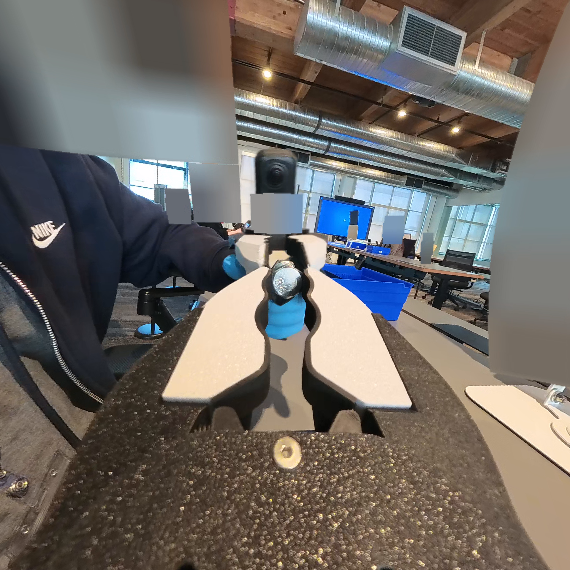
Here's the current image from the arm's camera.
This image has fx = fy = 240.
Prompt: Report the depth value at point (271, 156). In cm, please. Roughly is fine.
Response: 25 centimetres

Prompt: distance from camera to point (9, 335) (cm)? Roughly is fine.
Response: 20 centimetres

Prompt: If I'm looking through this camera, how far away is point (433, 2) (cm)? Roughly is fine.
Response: 242 centimetres

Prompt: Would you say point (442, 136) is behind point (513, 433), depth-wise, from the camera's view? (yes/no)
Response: yes

